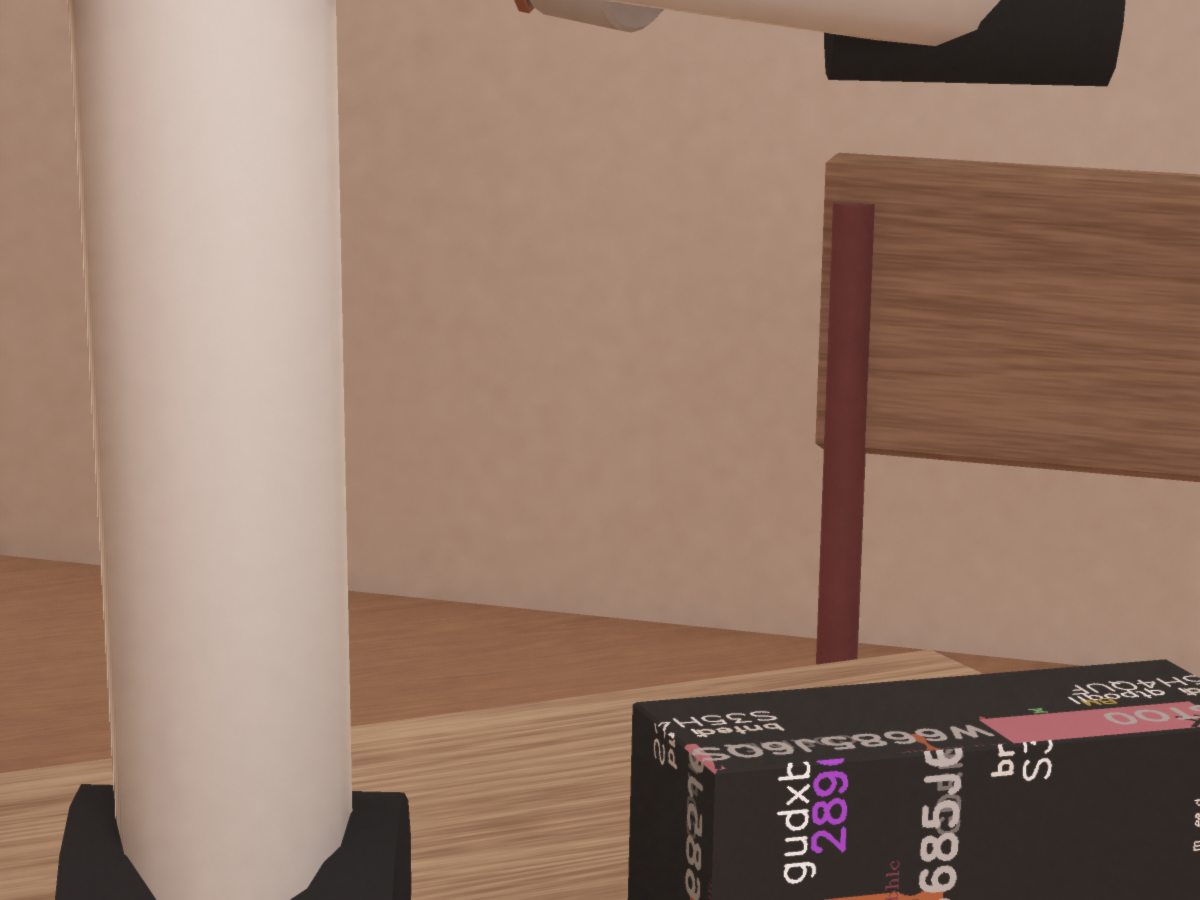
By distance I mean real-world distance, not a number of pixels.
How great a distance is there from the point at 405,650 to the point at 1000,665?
0.726 m

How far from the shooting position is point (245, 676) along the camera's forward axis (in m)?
0.845

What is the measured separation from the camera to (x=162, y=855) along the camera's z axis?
34.42 inches

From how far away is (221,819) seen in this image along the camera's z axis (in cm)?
86.4

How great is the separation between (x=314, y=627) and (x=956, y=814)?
0.563ft

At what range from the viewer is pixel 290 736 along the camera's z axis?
2.821ft

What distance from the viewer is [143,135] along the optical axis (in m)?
0.781

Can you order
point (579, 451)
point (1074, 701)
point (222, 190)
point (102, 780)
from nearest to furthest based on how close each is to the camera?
point (222, 190) < point (1074, 701) < point (102, 780) < point (579, 451)

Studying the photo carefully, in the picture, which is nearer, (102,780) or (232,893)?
(232,893)

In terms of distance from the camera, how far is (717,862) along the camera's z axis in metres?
0.784

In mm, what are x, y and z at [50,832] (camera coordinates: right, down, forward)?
(-212, 148, 1290)

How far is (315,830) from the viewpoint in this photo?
87.9 centimetres

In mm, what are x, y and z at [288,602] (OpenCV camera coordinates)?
(-79, 38, 842)

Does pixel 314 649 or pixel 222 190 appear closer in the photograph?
pixel 222 190

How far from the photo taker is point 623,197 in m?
4.130

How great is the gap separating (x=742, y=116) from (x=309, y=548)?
3261 mm

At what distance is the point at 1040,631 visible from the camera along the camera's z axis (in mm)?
4087

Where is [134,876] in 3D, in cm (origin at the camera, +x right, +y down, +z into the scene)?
(-12.3, 11.3, 88.5)

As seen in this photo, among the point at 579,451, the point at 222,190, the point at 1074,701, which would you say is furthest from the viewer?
the point at 579,451

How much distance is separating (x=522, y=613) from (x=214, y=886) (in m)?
3.386

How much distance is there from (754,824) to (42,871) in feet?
1.732

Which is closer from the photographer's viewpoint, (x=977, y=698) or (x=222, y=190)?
(x=222, y=190)
